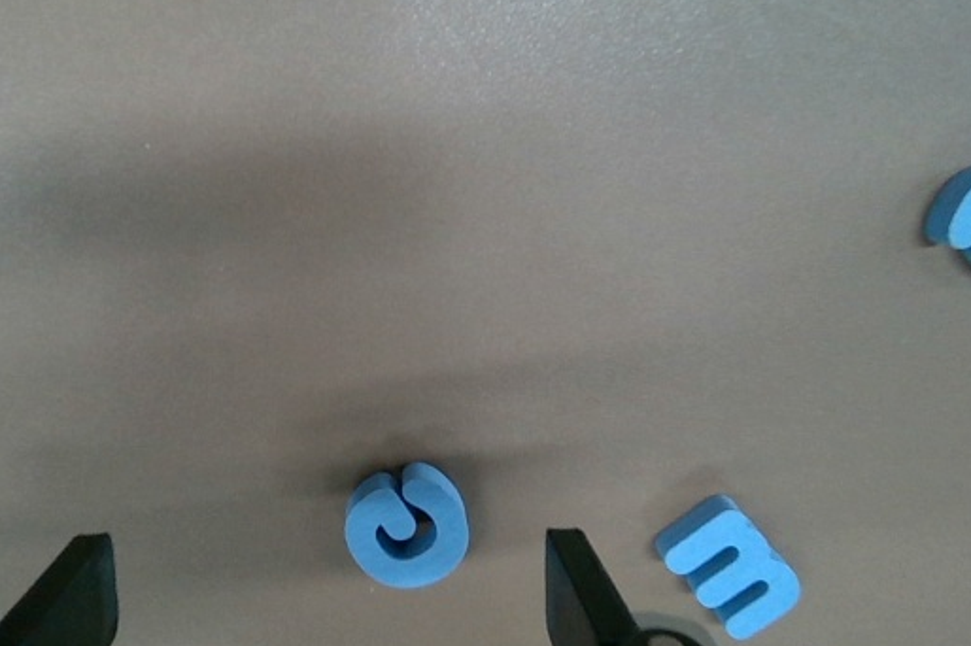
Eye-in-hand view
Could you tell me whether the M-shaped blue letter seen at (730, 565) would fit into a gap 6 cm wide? yes
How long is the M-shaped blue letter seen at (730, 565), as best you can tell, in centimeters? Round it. roughly 4 cm
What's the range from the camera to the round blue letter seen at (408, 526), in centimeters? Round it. roughly 19 cm
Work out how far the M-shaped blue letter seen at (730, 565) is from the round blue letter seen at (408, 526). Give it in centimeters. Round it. roughly 9 cm
